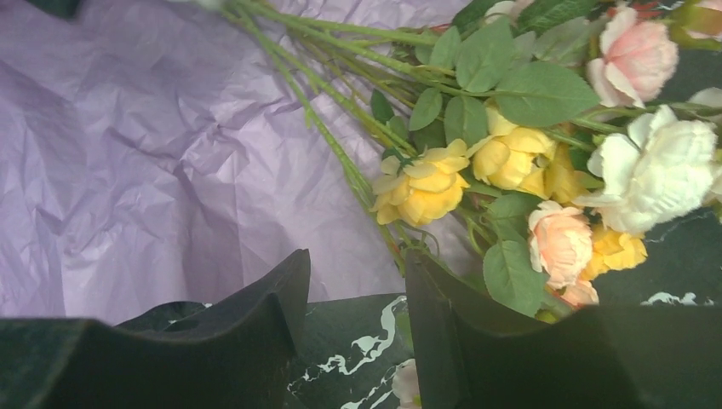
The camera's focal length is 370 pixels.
Projected onto the approach axis, the distance from the fingertips to the lilac paper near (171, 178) comes to 10.6 centimeters.
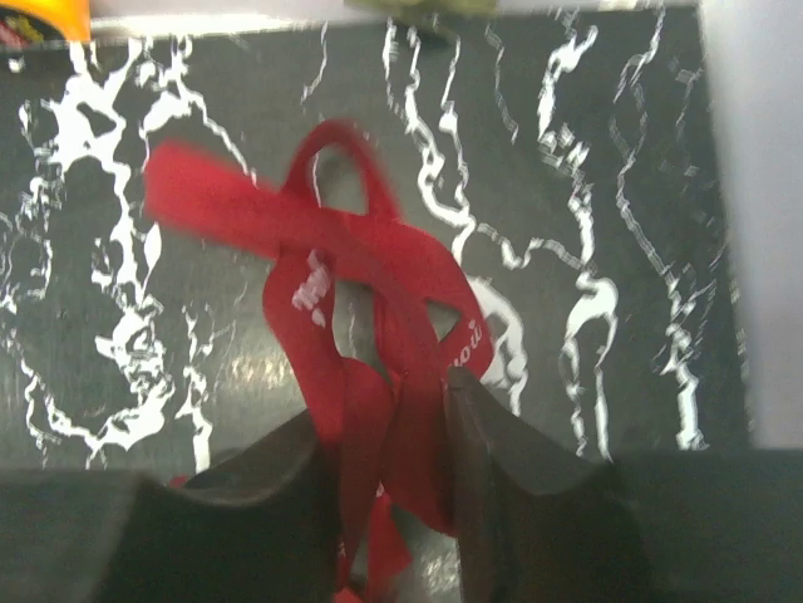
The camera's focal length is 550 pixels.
Projected onto the approach axis, the distance from the fingertips to the ribbon comes to 7.4 centimeters.
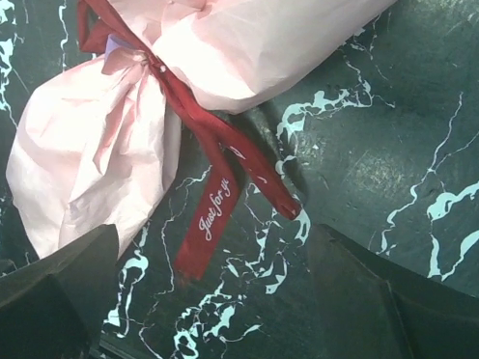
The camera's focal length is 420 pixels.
Projected onto the approach axis, the distance from the fingertips to the red ribbon comes to 11.2 centimeters.
